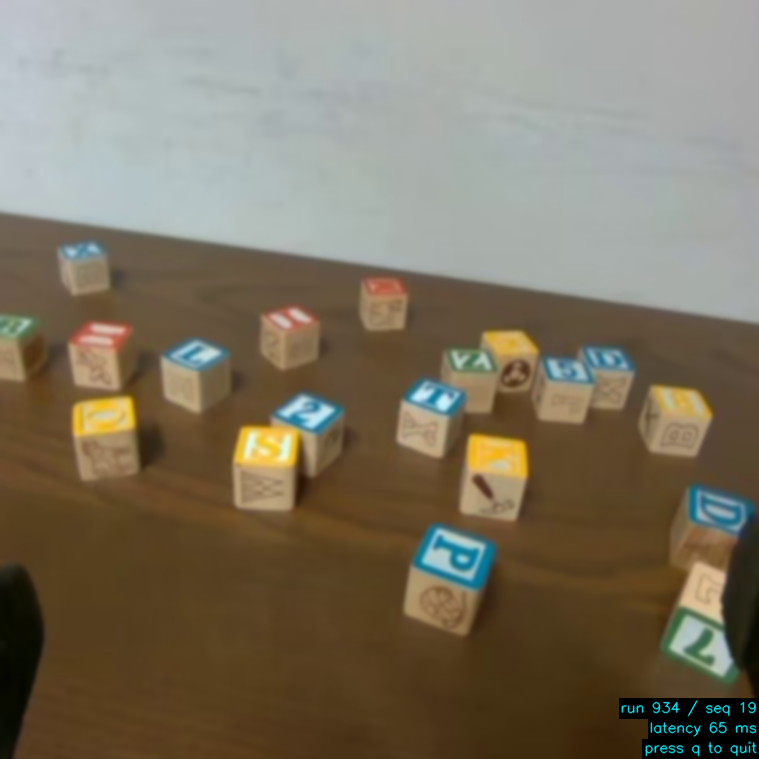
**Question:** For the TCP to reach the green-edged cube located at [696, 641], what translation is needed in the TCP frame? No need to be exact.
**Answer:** Move 0.13 meters to the right, 0.15 meters down and 0.14 meters forward.

